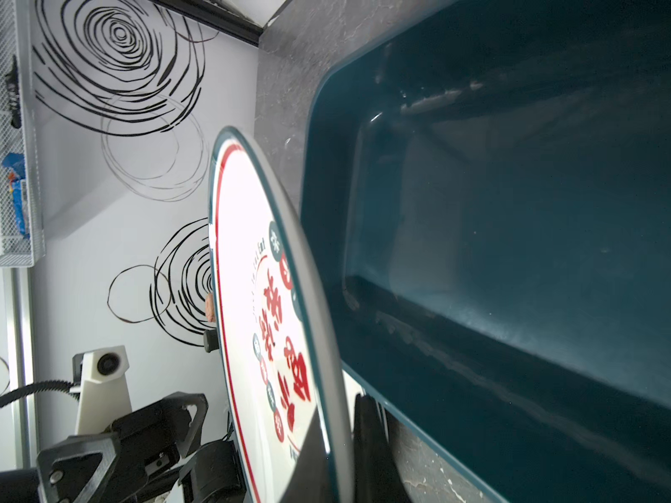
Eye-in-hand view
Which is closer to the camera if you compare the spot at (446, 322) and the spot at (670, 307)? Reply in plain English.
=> Comparing how far the spot at (446, 322) and the spot at (670, 307) are from the camera, the nearer is the spot at (670, 307).
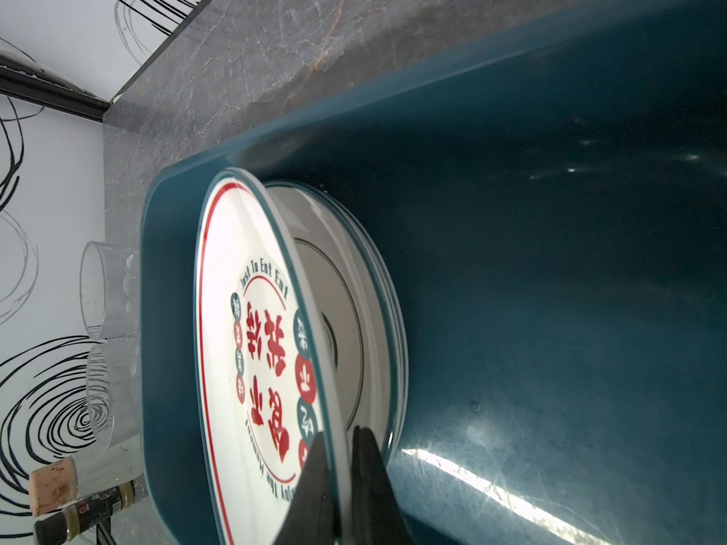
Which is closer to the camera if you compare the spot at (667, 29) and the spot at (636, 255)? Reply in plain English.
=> Comparing how far the spot at (667, 29) and the spot at (636, 255) are from the camera, the nearer is the spot at (667, 29).
